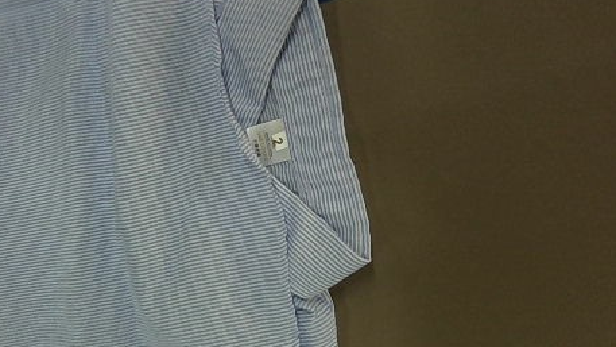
Seen from the camera, the small smooth white label lies at a depth of 384 mm.
To grasp the small smooth white label, the gripper must open about 22 mm.
